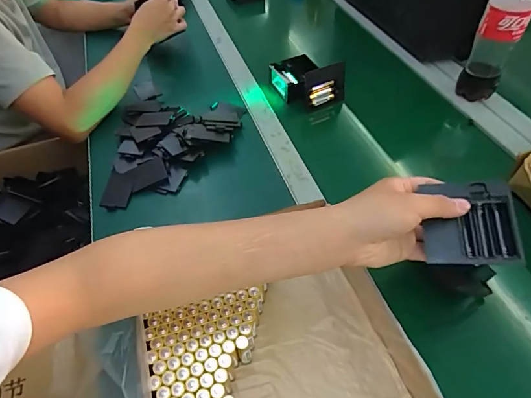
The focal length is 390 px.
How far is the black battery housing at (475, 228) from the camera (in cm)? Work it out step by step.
Endpoints: (421, 226), (517, 225)
Actual span ≈ 9.2 cm
Span in the image = √((517 - 421)² + (226 - 225)²) = 96 px
Depth = focal length · actual span / span in the image = 390 · 9.2 / 96 = 37.4 cm
